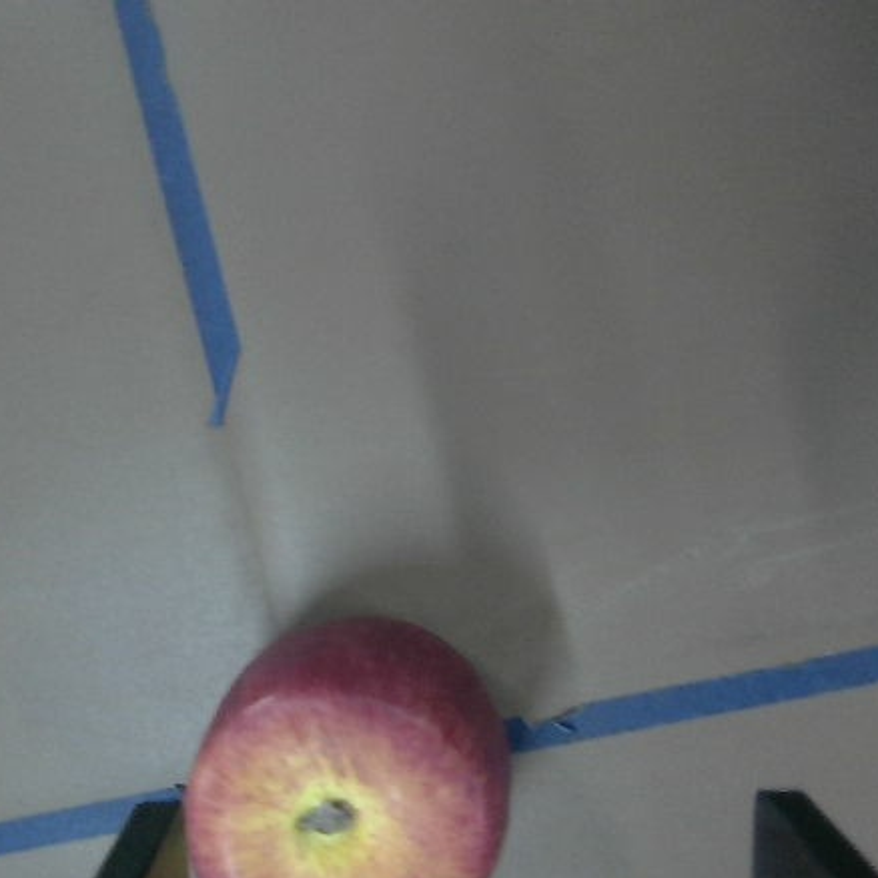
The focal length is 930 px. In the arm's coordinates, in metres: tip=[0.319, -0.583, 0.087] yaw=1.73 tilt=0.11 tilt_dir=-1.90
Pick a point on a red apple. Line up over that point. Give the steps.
Red apple: pixel (345, 786)
Going straight down, the gripper lands at: (468, 747)
Offset right in the picture ≈ -0.024 m
Offset up in the picture ≈ -0.007 m
Picture right, in the arm's axes = (cos(yaw), sin(yaw)) = (cos(1.73), sin(1.73)) = (-0.159, 0.987)
Picture up, in the arm's axes = (-sin(yaw), cos(yaw)) = (-0.987, -0.159)
Move = offset right × picture right + offset up × picture up = -0.024 × (-0.159, 0.987) + (-0.007) × (-0.987, -0.159) = (0.011, -0.023) m
New position = tip + move = (0.319, -0.583) + (0.011, -0.023) = (0.330, -0.606) m
Distance to move = √(0.011² + (-0.023)²) = 0.025 m
Lined up before the move (within 0.02 m)? 0.025 ≥ 0.02, so no
